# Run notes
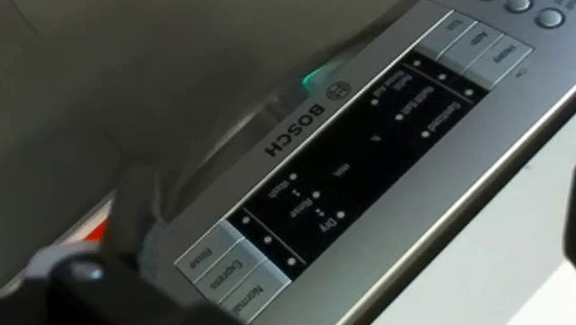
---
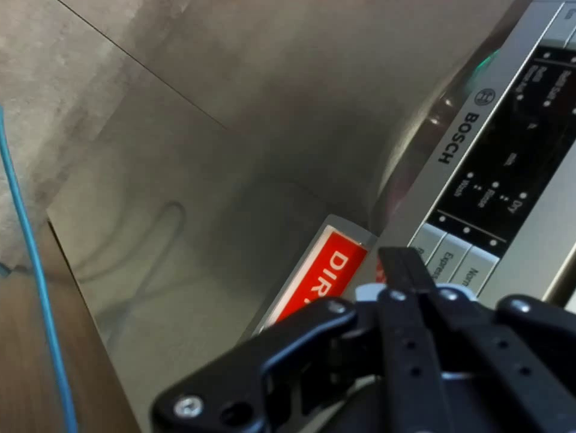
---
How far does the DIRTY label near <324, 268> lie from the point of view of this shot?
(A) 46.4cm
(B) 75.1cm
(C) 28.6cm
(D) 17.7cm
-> C
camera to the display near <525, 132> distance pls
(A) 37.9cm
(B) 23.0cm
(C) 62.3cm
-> B
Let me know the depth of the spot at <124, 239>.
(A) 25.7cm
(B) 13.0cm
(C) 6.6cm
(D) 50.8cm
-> D
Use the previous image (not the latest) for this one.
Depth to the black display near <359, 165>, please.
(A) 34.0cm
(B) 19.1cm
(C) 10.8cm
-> A
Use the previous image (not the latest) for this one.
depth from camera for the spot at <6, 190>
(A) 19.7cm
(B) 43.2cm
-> B
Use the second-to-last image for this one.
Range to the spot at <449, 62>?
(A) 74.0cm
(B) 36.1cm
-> B
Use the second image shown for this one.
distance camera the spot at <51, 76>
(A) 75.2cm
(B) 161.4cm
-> A
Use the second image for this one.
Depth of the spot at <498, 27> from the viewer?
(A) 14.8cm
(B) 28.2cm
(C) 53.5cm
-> B
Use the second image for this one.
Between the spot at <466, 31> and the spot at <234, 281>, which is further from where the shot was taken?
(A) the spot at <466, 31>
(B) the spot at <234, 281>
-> B
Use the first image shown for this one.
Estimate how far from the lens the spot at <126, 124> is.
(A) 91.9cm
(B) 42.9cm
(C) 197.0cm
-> B
